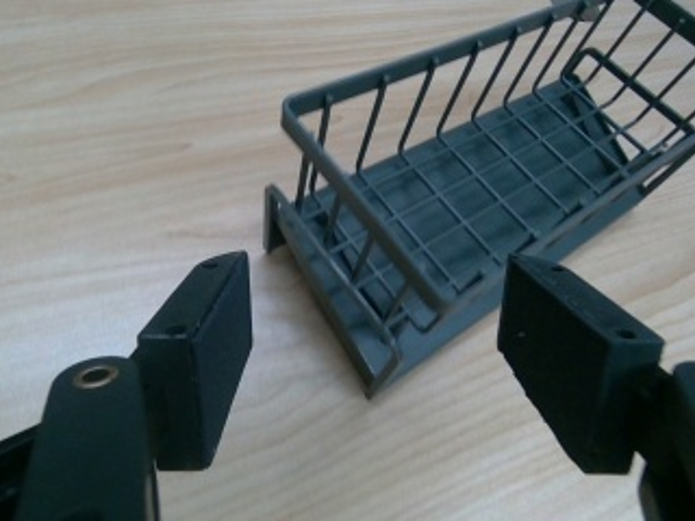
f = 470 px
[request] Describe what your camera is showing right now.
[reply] A dark grey wire rack with a solid tray beneath it sits on a light wood-grain surface, with two black gripper fingers reaching in from the left and right.
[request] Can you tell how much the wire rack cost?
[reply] I can't tell its price from the photo.
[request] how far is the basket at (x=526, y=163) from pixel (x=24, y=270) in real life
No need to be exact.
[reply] The distance is about 284 millimeters.
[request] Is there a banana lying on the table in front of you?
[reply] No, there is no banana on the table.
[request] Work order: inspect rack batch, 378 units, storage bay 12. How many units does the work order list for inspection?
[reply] The work order lists 378 units.
